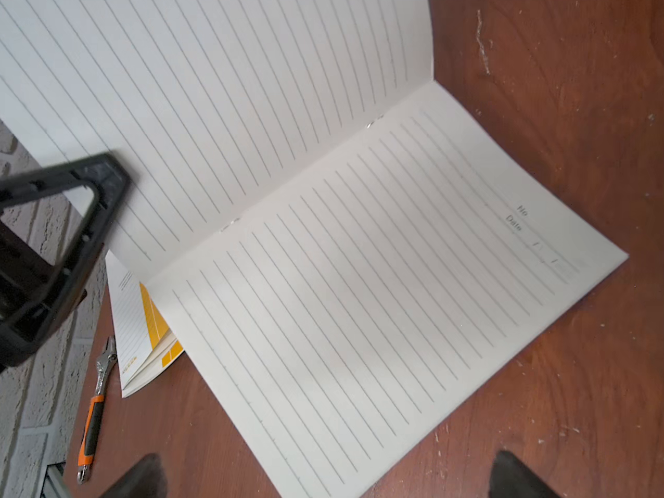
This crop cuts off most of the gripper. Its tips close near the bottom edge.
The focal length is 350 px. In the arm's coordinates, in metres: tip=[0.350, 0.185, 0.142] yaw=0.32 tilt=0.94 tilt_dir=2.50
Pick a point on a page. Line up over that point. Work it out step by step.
Page: pixel (375, 287)
Where the gripper would land: (482, 425)
Error right in the picture: about -0.041 m
Error up in the picture: about 0.071 m
Picture right, in the arm's axes = (cos(yaw), sin(yaw)) = (cos(0.32), sin(0.32)) = (0.949, 0.315)
Picture up, in the arm's axes = (-sin(yaw), cos(yaw)) = (-0.315, 0.949)
Move = error right * picture right + error up * picture up = -0.041 * (0.949, 0.315) + 0.071 * (-0.315, 0.949) = (-0.061, 0.054) m
Target = tip + move = (0.350, 0.185) + (-0.061, 0.054) = (0.289, 0.239) m
Distance to move = sqrt((-0.061)^2 + 0.054^2) = 0.081 m
Lined up before the move (within 0.02 m)? 0.081 >= 0.02, so no
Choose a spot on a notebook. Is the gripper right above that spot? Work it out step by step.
Notebook: pixel (352, 255)
Where the gripper would land: (482, 425)
Error right in the picture: about -0.048 m
Error up in the picture: about 0.088 m
Picture right, in the arm's axes = (cos(yaw), sin(yaw)) = (cos(0.32), sin(0.32)) = (0.949, 0.315)
Picture up, in the arm's axes = (-sin(yaw), cos(yaw)) = (-0.315, 0.949)
Move = error right * picture right + error up * picture up = -0.048 * (0.949, 0.315) + 0.088 * (-0.315, 0.949) = (-0.073, 0.068) m
Target = tip + move = (0.350, 0.185) + (-0.073, 0.068) = (0.277, 0.253) m
Distance to move = sqrt((-0.073)^2 + 0.068^2) = 0.100 m
Lined up (within 0.02 m)? 0.100 >= 0.02, so no
